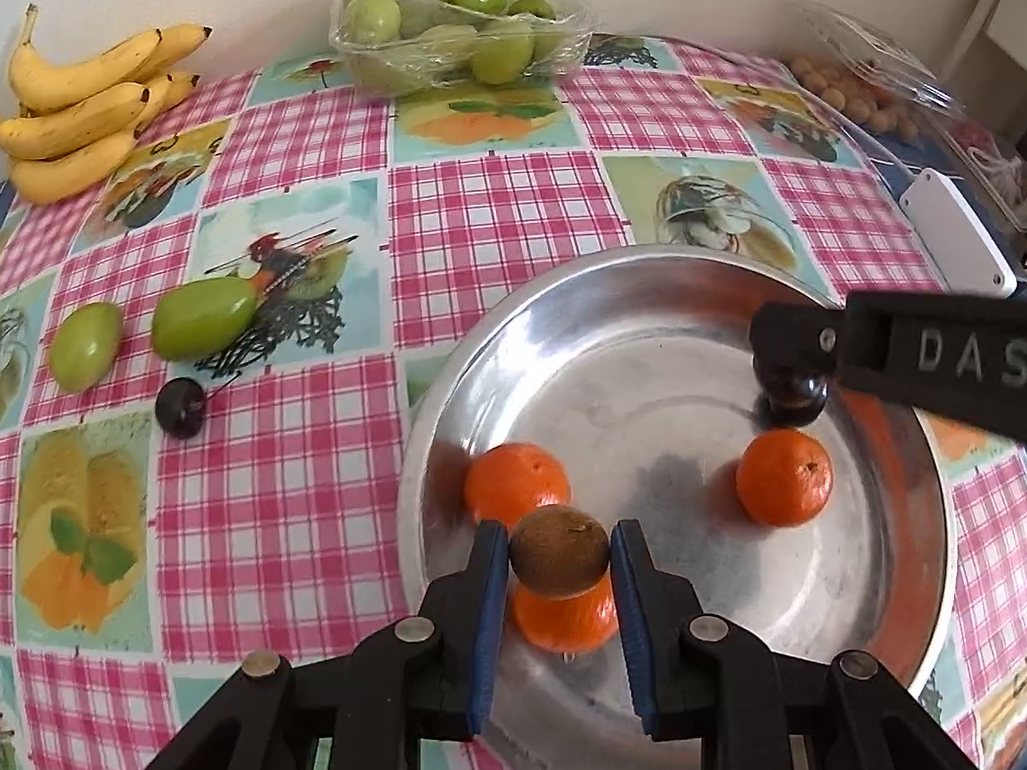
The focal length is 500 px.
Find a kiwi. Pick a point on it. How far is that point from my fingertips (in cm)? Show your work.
Where the fingertips would meet: pixel (553, 538), depth ≈ 13.1 cm
Kiwi: pixel (558, 544), depth ≈ 11.7 cm
Forward = object depth - fingertip depth = 11.7 - 13.1 = -1.4 cm
Right of the fingertips ≈ 0.1 cm
Down from the fingertips ≈ -0.2 cm
Total distance = √(forward² + right² + down²) = √((-1.4)² + 0.1² + (-0.2)²) = 1.4 cm
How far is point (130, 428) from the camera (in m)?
0.180
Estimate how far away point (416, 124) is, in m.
0.276
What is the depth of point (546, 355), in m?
0.212
